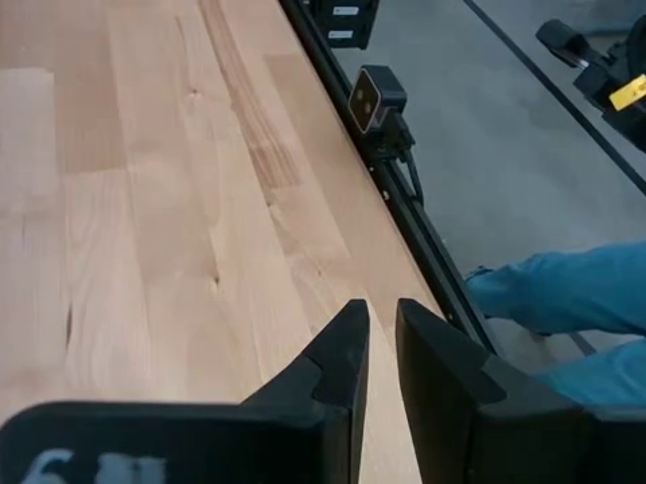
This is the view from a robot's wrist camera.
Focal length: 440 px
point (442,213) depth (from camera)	142.8 centimeters
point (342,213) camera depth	35.4 centimeters
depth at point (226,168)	36.1 centimeters
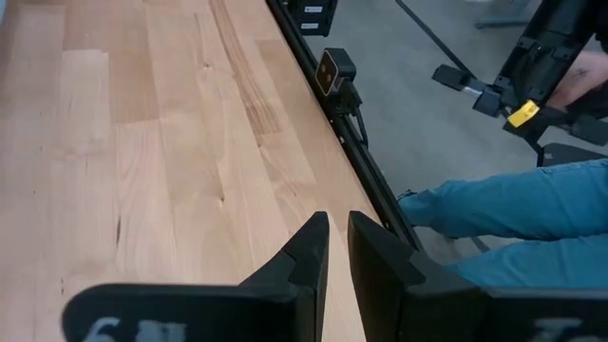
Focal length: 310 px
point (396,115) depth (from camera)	162.7 centimeters
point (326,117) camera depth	39.5 centimeters
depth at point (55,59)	35.8 centimeters
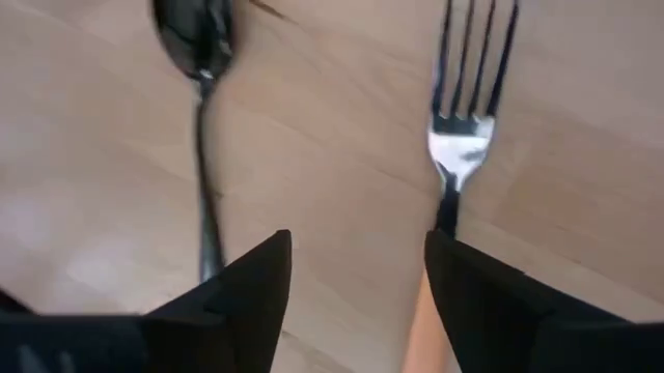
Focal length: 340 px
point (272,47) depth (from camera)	14.2 centimeters
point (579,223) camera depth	11.9 centimeters
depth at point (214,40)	14.0 centimeters
